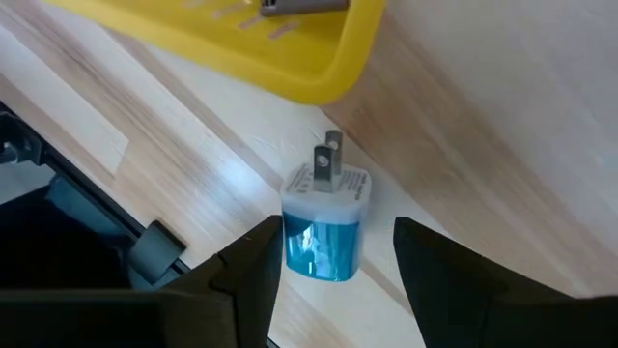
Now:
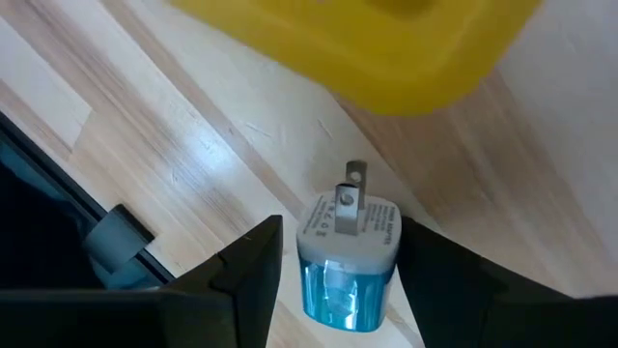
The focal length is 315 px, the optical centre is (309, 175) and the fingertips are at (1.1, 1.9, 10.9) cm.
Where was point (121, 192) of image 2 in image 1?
[156, 210]
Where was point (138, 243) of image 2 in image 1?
[173, 253]
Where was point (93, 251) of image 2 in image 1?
[135, 264]
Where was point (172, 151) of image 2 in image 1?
[195, 168]
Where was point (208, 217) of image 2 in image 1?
[232, 225]
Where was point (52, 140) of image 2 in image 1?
[99, 170]
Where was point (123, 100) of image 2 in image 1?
[153, 129]
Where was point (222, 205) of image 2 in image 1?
[243, 213]
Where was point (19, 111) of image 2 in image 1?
[72, 149]
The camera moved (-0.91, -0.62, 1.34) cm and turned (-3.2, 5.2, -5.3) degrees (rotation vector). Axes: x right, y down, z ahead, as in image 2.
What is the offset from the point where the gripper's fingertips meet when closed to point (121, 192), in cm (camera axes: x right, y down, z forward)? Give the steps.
Match in image 1: (156, 210)
Lens distortion: small
Without the rotation = (156, 210) rotated by (3.2, -5.2, 5.3) degrees = (118, 177)
Shift in y = 177 - 192 = -15 px
Pixels from centre = 177 - 175 = 2 px
Depth = (focal length * move down - pixels from centre * move ahead) / shift = (315 * (-0.62) - 2 * 1.34) / (-15) = (-195.3 - 2.68) / (-15) = -197.98 / (-15) = 13.2 cm
Right of the camera = (x - centre x) * depth / focal length = (121 - 309) * 13.2 / 315 = -7.9 cm
Down from the camera = (y - centre y) * depth / focal length = (192 - 175) * 13.2 / 315 = 0.7 cm
From the fingertips = (right, down, depth) - fingertips = (-7.9, 0.7, 13.2) - (1.1, 1.9, 10.9) = (-9.0, -1.2, 2.3) cm
Between the fingers? no
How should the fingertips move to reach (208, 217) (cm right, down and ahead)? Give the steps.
Match in image 1: (232, 225)
Lens distortion: small
Without the rotation = (232, 225) rotated by (3.2, -5.2, 5.3) degrees = (198, 199)
Shift in y = 199 - 217 = -18 px
Pixels from centre = 199 - 175 = 24 px
Depth = (focal length * move down - pixels from centre * move ahead) / shift = (315 * (-0.62) - 24 * 1.34) / (-18) = (-195.3 - 32.16) / (-18) = -227.46 / (-18) = 12.6 cm
Right of the camera = (x - centre x) * depth / focal length = (208 - 309) * 12.6 / 315 = -4.0 cm
Down from the camera = (y - centre y) * depth / focal length = (217 - 175) * 12.6 / 315 = 1.7 cm
From the fingertips = (right, down, depth) - fingertips = (-4.0, 1.7, 12.6) - (1.1, 1.9, 10.9) = (-5.1, -0.2, 1.7) cm
Between the fingers? no
